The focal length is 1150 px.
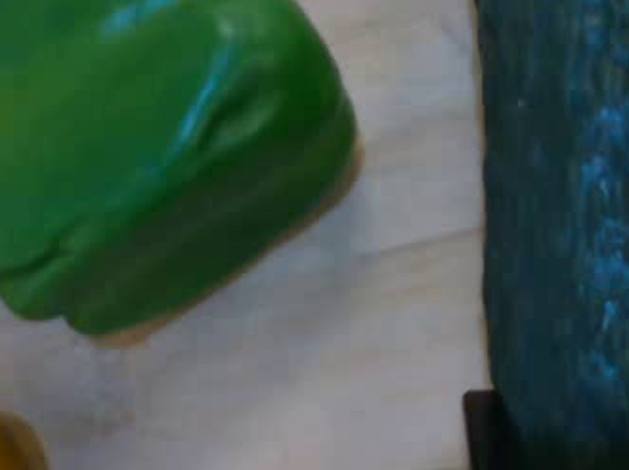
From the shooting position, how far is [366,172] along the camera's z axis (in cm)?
25.6

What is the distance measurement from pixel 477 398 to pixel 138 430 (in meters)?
0.113

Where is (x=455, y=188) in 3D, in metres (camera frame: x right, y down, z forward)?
(0.031, -0.010, 0.250)

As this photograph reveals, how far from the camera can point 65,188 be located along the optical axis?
0.672ft

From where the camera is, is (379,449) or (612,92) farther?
(379,449)

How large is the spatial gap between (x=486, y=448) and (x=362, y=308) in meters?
0.099

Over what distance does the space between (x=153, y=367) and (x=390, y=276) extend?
5.9 centimetres

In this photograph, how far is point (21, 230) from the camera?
0.207 metres

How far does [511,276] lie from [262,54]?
0.211 ft

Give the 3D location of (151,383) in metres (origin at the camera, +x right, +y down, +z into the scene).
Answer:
(-0.037, 0.034, 0.265)

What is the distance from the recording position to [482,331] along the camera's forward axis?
0.807ft

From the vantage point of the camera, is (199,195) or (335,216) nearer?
(199,195)

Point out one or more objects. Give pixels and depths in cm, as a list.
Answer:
- green bell pepper [115, 115]: 20.4 cm
- cucumber [591, 144]: 15.9 cm

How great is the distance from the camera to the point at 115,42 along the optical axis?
0.206 metres

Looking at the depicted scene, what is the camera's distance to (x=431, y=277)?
0.250m

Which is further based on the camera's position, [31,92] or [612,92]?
[31,92]

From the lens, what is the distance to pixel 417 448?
9.75 inches

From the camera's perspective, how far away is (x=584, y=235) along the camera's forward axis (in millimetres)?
160
